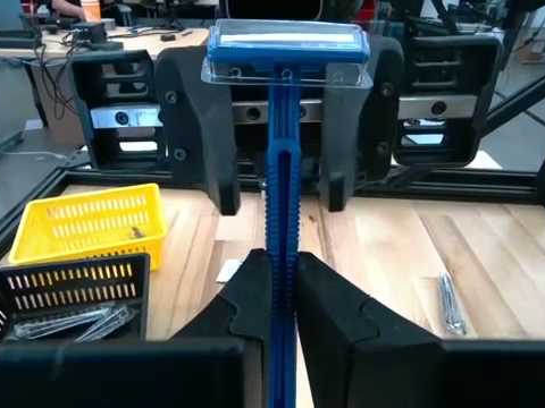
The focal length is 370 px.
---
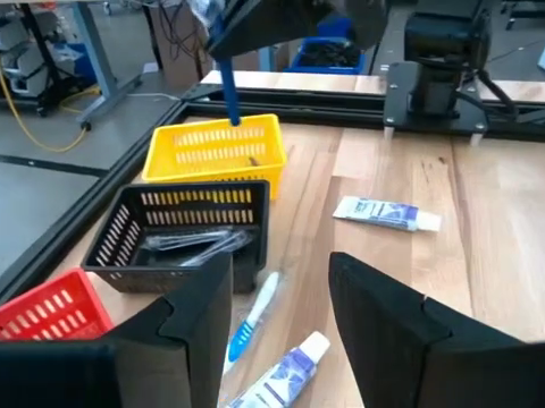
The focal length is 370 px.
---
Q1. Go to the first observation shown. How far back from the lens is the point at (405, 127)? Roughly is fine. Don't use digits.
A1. Eighteen centimetres.

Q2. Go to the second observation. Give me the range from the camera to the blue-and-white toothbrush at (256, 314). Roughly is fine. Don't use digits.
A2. Thirty centimetres.

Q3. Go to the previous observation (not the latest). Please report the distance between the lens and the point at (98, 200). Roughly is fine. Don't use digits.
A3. Forty-five centimetres.

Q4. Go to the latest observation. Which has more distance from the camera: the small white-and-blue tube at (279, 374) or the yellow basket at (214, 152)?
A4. The yellow basket.

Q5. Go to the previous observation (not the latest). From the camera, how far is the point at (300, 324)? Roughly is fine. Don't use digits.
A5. Nine centimetres.

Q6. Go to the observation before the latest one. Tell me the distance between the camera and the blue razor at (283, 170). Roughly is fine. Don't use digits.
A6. Ten centimetres.

